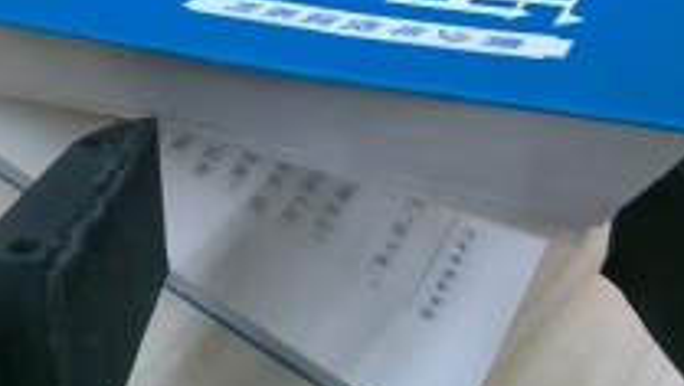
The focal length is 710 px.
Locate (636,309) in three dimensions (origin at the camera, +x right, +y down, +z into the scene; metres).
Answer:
(0.038, 0.015, 0.095)

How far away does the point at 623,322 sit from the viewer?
16.7cm

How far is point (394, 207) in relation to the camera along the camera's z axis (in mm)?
149

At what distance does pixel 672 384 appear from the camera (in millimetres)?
165

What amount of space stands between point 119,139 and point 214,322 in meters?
0.07

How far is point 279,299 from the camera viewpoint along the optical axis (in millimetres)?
141

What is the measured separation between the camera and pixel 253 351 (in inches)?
6.01

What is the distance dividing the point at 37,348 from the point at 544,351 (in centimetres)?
12.1

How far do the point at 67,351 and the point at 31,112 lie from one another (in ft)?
0.29

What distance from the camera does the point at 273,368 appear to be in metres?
0.15

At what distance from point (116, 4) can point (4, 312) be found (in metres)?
0.04

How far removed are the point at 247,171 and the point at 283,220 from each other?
0.01m

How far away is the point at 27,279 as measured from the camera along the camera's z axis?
0.07 m

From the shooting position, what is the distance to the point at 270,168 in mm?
147

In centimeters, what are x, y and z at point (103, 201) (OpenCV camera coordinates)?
(-2.6, 0.1, 7.8)

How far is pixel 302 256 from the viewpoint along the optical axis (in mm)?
144

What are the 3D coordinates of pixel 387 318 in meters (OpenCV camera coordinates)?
(0.009, 0.024, 0.142)

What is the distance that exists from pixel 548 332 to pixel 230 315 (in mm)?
71
